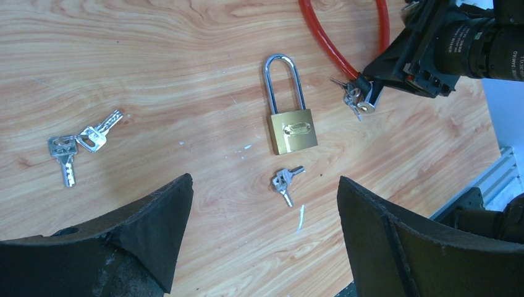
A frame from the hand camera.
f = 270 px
If a pointer landed on the brass padlock when it was meant for the key at 62,145, which direction would correct it, left or right? left
Starting at the camera, which would the arm touch after the shorter straight move, the brass padlock or the key at 62,145? the key
Looking from the camera, where would a wedge on the brass padlock stop it from drifting sideways into the key at 62,145, left or right? left
